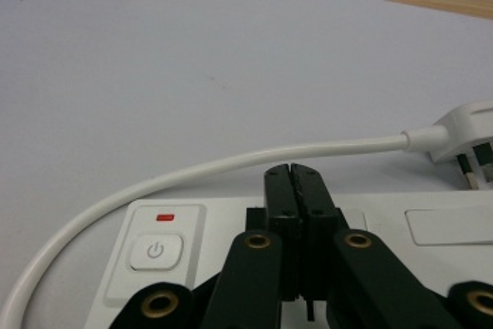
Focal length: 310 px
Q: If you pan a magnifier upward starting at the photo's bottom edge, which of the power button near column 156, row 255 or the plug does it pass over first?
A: The power button.
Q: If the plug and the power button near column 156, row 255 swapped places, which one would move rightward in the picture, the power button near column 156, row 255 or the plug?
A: The power button.
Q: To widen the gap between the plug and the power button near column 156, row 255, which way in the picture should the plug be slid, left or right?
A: Right.
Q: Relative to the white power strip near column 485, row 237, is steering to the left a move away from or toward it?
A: Away from.
